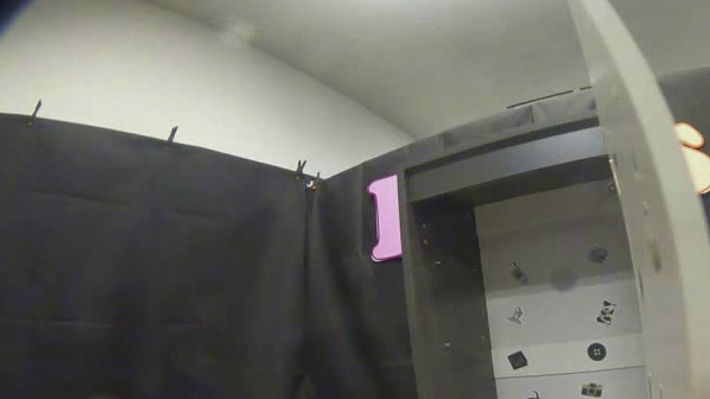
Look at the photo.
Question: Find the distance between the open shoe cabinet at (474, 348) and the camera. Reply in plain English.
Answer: The depth of the open shoe cabinet at (474, 348) is 67.4cm.

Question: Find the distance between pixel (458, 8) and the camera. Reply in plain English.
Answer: The depth of pixel (458, 8) is 188.6cm.

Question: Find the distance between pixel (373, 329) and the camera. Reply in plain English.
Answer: The depth of pixel (373, 329) is 108.5cm.

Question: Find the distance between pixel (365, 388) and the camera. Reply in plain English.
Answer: The depth of pixel (365, 388) is 102.4cm.

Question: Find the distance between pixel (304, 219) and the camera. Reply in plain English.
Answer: The depth of pixel (304, 219) is 149.5cm.

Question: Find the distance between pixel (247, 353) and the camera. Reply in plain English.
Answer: The depth of pixel (247, 353) is 108.8cm.

